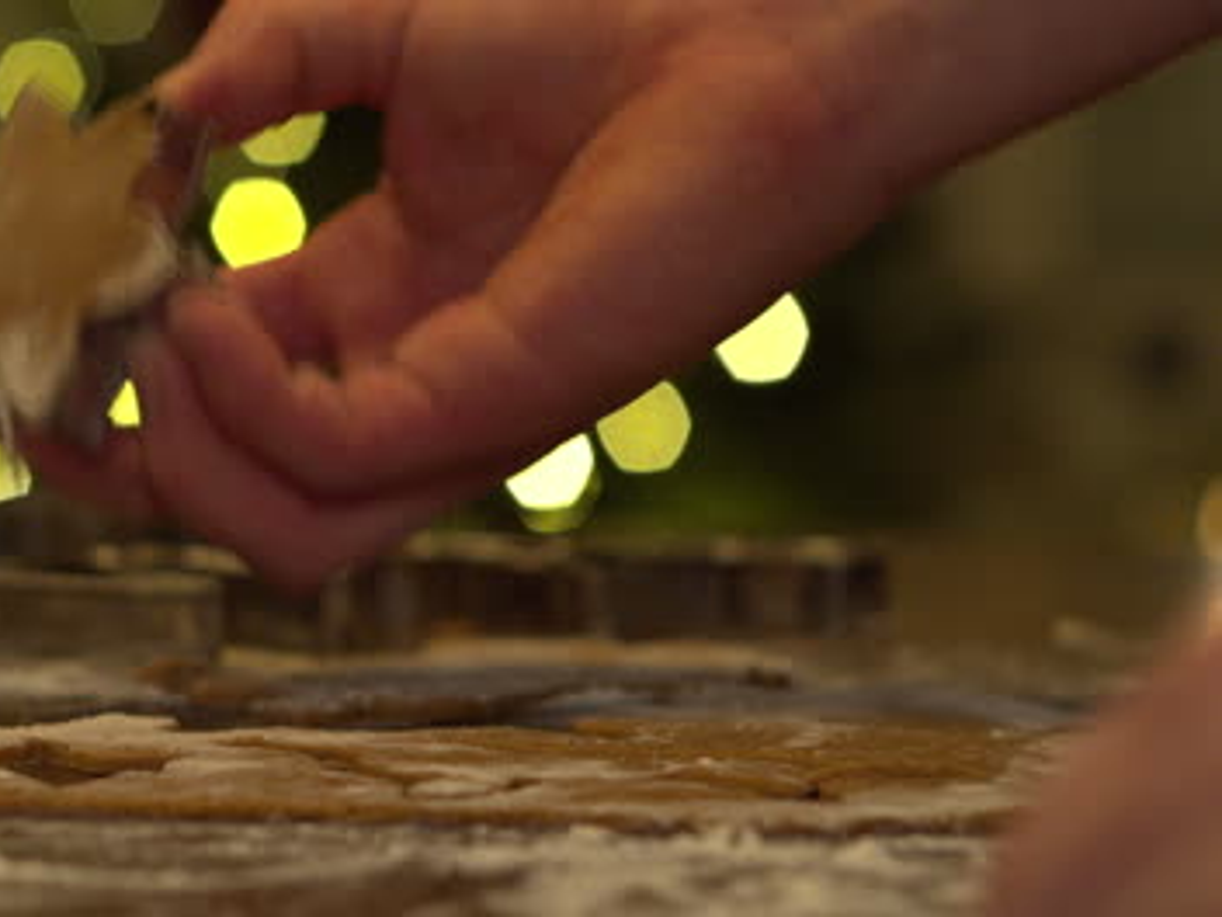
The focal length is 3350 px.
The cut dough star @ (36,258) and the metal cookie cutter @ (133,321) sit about 18 millimetres from each other.
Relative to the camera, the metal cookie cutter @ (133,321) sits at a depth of 458 millimetres.
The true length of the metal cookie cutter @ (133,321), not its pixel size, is 49 millimetres.
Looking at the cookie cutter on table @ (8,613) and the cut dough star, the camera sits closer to the cut dough star.
